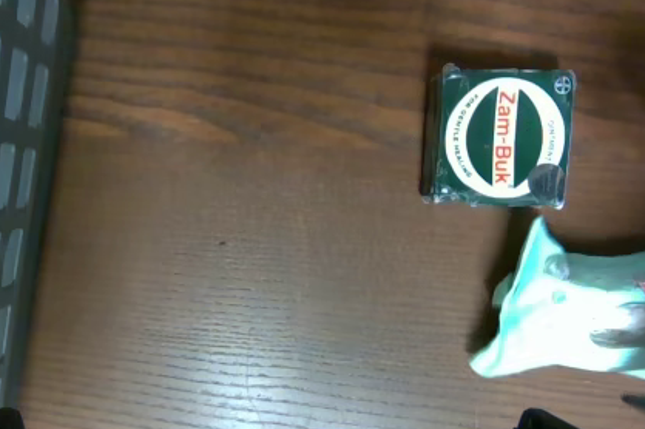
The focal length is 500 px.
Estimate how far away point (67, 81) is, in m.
0.27
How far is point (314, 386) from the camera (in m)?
0.28
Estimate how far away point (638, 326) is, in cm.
23.0
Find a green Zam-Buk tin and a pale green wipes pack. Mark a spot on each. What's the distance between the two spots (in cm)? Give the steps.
Green Zam-Buk tin: pixel (499, 124), depth ≈ 23.3 cm
Pale green wipes pack: pixel (602, 314), depth ≈ 22.8 cm
Gap in the image plane ≈ 9.9 cm
Depth gap = 23.3 - 22.8 = 0.5 cm
Total distance = √(gap in the image plane² + depth gap²) = √(9.9² + 0.5²) = 9.9 cm
